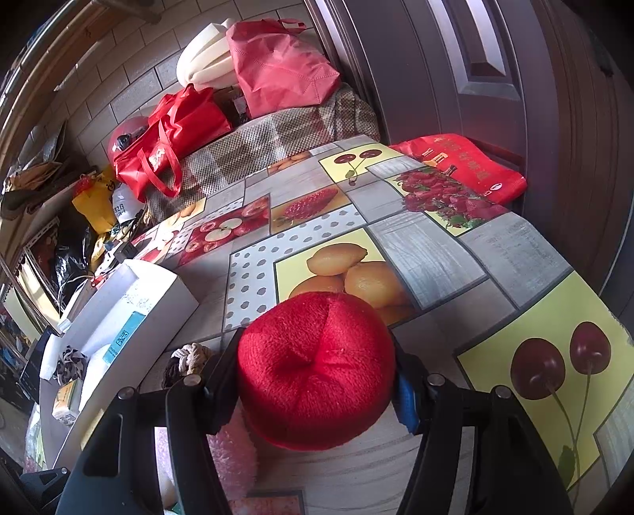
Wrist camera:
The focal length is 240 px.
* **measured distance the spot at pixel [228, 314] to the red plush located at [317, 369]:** 0.159 metres
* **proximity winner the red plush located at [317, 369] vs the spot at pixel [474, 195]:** The red plush located at [317, 369]
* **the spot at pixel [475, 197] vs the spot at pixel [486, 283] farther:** The spot at pixel [475, 197]
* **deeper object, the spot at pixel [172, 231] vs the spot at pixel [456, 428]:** The spot at pixel [172, 231]
